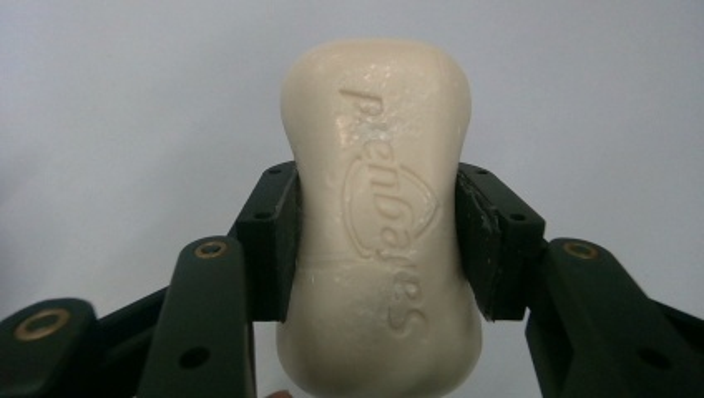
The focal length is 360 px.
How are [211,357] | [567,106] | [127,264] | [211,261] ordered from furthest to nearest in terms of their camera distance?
[567,106]
[127,264]
[211,261]
[211,357]

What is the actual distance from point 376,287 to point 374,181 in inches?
0.98

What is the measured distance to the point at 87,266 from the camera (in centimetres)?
16.4

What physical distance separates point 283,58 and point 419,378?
17.1cm

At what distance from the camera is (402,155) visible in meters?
0.087

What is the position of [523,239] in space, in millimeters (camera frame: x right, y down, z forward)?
(36, 9, 76)

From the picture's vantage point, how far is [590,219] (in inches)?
7.04

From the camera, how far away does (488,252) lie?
0.082 meters

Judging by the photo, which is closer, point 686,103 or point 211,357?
point 211,357

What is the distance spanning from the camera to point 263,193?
89mm

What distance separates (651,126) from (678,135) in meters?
0.014

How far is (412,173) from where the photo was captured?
87 millimetres

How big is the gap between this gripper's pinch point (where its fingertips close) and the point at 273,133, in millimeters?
93

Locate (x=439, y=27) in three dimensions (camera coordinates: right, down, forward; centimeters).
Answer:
(4.9, -9.8, 20.4)

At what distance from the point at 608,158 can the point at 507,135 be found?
5.5 centimetres

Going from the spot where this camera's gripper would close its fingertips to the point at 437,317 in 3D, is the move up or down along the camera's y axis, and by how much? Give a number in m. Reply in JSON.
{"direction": "down", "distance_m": 0.033}

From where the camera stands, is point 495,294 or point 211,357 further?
point 495,294

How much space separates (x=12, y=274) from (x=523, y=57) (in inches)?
10.92

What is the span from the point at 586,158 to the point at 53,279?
10.45 inches

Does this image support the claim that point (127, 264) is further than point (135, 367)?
Yes

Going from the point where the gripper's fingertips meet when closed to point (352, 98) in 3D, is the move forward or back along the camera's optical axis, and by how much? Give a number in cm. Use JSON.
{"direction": "back", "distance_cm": 2.0}

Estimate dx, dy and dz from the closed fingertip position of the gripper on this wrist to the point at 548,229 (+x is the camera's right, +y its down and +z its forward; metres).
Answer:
(0.092, 0.020, 0.069)

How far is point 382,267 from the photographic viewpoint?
84 millimetres

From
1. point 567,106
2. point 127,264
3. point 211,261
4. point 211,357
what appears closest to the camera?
point 211,357

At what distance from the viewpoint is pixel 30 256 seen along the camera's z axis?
16.4 cm

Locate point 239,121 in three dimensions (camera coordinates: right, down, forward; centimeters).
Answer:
(-5.8, -4.0, 18.5)

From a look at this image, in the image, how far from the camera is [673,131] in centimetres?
19.3
